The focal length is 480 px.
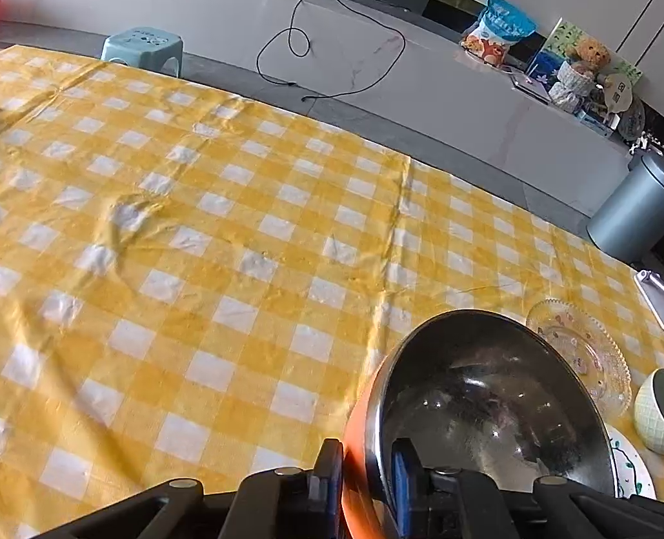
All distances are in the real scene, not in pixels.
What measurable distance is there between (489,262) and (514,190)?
115.1 cm

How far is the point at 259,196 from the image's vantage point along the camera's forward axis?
0.454 m

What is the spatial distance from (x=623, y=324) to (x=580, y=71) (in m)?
1.256

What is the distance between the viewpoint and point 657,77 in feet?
4.634

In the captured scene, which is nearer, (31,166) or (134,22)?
(31,166)

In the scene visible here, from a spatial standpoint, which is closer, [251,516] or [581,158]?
[251,516]

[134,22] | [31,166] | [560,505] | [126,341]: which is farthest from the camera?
[134,22]

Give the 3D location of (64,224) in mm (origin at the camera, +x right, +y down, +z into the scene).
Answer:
(-223, -44, 359)

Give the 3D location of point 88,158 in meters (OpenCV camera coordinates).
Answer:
(-0.237, -0.114, 0.420)

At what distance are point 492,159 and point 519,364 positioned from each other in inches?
59.43

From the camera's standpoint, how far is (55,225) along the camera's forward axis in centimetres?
35.5

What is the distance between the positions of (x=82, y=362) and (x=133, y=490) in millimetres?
94

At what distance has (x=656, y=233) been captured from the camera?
136.2 cm

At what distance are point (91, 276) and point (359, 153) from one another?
13.68 inches

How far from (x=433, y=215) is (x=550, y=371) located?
1.154 feet

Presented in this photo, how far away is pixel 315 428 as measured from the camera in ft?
1.006

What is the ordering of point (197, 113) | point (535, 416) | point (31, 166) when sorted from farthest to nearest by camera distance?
point (197, 113)
point (31, 166)
point (535, 416)

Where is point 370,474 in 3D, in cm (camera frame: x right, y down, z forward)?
(1.0, 5.5, 12.3)

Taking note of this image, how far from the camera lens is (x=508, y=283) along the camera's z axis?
487 mm

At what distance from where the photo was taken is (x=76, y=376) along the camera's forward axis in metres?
0.277

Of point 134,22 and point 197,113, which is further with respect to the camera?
point 134,22

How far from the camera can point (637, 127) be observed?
150.9 centimetres

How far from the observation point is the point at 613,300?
548mm
